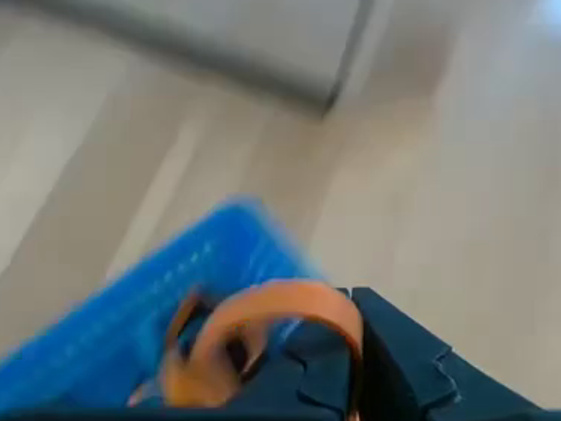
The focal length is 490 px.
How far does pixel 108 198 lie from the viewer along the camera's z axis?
271mm

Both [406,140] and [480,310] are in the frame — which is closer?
[480,310]

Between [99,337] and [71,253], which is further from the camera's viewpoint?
[71,253]

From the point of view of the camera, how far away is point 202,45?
0.316m

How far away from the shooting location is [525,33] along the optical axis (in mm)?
350

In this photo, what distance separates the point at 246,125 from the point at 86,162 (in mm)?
94

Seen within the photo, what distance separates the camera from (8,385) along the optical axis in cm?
18.7

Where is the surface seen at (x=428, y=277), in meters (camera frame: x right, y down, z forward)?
(0.084, 0.038, 0.271)

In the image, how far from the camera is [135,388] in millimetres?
231

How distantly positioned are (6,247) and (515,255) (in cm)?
28.3

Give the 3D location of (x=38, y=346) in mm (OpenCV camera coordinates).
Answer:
(-92, 52, 185)

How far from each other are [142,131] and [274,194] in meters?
0.086

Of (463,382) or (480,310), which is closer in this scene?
(463,382)

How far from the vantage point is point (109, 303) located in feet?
0.650

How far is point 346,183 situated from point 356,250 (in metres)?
0.042

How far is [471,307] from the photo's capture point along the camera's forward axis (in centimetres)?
26.6

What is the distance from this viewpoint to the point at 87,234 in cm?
26.2
